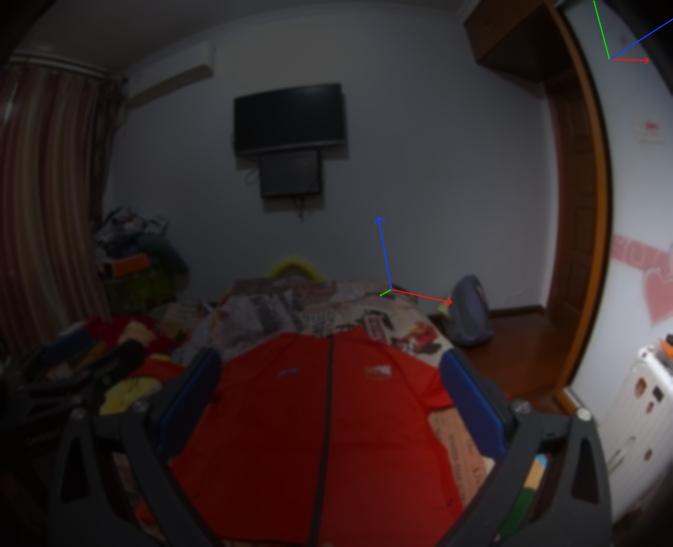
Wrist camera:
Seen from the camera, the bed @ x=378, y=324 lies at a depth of 0.81 meters.
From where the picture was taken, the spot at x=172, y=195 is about 1.66 meters away.
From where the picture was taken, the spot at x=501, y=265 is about 1.66 meters away.
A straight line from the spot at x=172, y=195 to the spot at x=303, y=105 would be 1.17 meters long.
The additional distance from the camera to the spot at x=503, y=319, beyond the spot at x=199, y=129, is 0.23 meters.
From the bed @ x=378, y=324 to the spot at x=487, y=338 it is 1.11 meters.
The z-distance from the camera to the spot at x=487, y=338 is 1.43 meters.
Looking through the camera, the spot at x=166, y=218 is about 1.71 meters away.
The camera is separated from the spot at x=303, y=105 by 1.38 meters.
